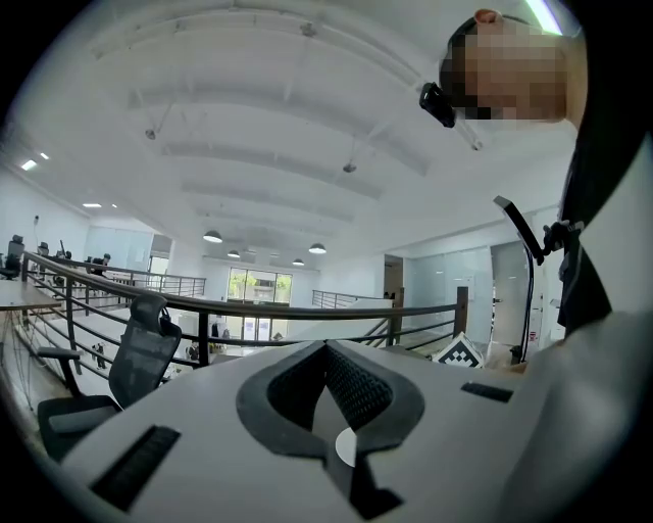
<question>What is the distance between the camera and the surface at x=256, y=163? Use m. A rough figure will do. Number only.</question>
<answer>2.9</answer>
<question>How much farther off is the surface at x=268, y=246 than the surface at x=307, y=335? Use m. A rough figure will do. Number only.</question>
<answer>4.7</answer>
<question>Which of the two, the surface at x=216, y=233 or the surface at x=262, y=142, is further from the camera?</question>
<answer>surface at x=216, y=233</answer>
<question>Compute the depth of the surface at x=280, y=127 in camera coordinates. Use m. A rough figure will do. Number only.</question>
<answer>2.2</answer>
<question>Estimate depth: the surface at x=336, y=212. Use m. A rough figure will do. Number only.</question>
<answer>5.1</answer>
